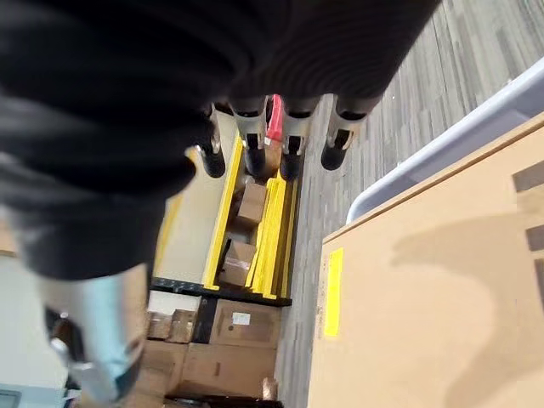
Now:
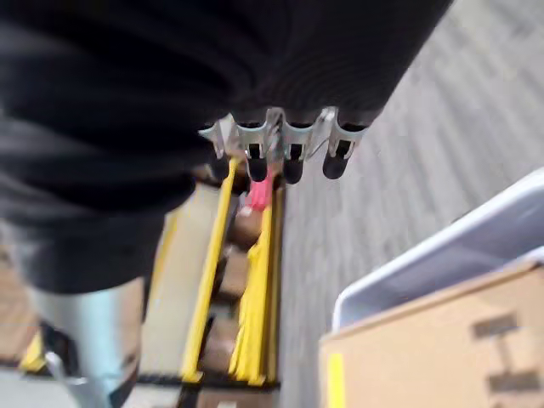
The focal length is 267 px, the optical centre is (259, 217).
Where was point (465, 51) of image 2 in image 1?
out of view
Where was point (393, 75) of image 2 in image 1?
on the gripper
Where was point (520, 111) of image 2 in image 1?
out of view
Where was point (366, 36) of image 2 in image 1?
on the gripper
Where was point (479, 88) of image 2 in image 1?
out of view
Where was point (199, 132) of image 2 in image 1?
on the gripper
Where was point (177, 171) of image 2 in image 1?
on the gripper
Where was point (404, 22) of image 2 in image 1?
on the gripper
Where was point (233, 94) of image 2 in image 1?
on the gripper
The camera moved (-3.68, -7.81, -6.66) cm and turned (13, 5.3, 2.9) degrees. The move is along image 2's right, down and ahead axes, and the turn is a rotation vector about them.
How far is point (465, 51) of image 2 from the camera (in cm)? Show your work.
In image 1: out of view, so can't triangulate
Depth ~ 93.3 cm
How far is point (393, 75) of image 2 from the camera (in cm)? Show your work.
In image 1: it moves with the camera, so can't triangulate
Depth ~ 8.7 cm
